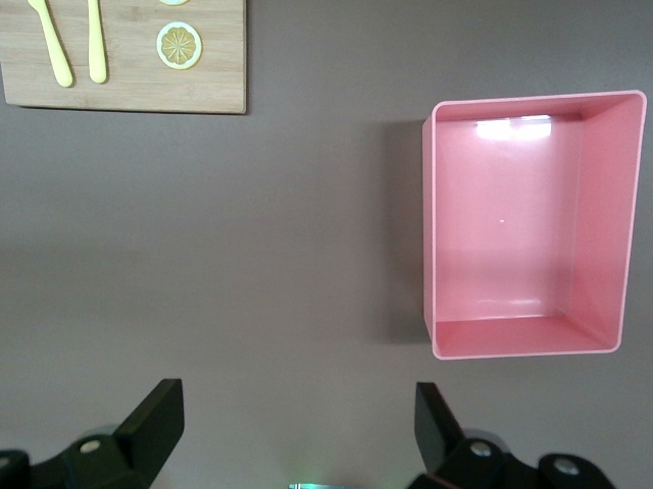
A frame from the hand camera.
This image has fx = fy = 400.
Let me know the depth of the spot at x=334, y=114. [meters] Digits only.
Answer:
0.545
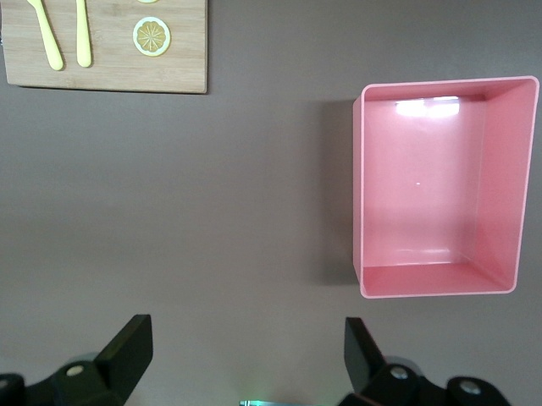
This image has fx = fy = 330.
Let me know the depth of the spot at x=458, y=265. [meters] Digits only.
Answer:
0.586
